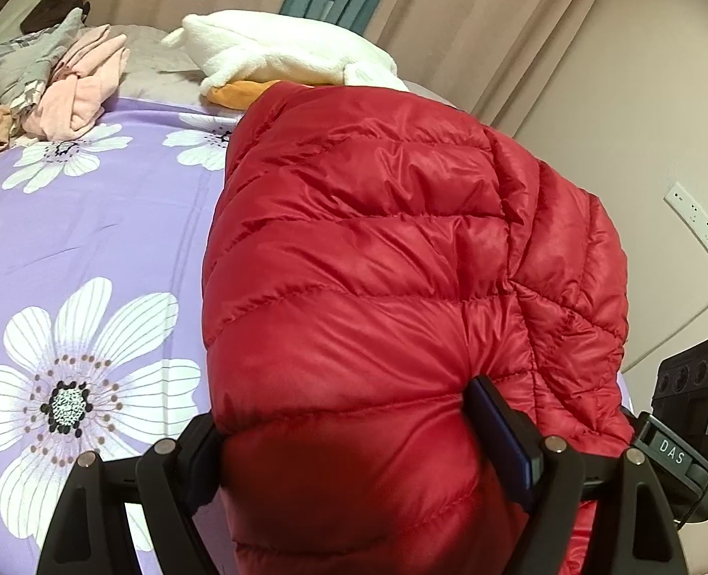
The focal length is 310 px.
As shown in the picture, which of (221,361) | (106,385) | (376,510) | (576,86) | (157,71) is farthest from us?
(576,86)

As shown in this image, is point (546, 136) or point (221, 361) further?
point (546, 136)

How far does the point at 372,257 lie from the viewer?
95 mm

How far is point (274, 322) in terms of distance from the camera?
0.085m

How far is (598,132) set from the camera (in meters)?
0.871

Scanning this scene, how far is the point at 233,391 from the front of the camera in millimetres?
79

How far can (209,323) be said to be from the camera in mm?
97

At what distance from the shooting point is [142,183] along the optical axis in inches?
13.32

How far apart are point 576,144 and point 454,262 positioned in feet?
4.714

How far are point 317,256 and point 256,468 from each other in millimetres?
65

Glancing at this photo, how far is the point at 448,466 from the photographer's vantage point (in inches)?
3.00

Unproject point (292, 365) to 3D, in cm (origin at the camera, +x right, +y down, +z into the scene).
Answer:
(-1.6, 2.0, 7.9)

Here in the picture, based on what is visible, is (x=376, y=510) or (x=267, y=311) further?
(x=267, y=311)

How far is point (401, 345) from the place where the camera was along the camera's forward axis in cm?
8.8

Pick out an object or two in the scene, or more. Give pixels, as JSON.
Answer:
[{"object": "white power strip", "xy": [705, 236]}]

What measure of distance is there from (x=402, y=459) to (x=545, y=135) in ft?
5.362

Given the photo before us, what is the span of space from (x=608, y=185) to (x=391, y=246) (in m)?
1.283

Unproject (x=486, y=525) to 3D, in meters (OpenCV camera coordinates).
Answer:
(0.040, 0.073, 0.067)
